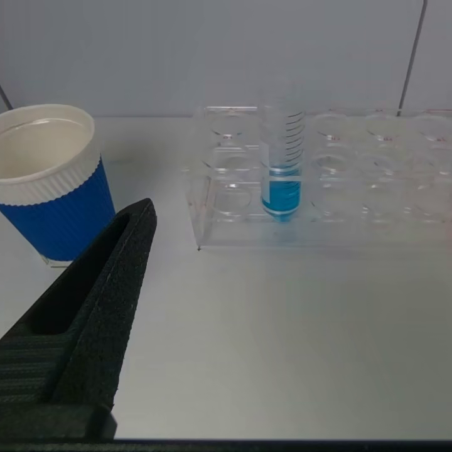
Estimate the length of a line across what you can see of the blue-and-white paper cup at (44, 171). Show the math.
Real size ≈ 8.1 cm
Endpoints: (3, 213), (94, 124)
Size in the image = √((94 - 3)² + (213 - 124)²) = 127 px
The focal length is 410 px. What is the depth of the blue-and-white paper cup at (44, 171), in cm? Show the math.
Distance from the camera = focal length · real size / size in the image = 410 · 8.1 / 127 = 26.1 cm
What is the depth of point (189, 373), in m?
0.25
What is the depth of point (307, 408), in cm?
23.8
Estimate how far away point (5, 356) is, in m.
0.07
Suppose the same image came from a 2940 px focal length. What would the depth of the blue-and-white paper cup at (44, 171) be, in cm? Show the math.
Distance from the camera = focal length · real size / size in the image = 2940 · 8.1 / 127 = 187.5 cm
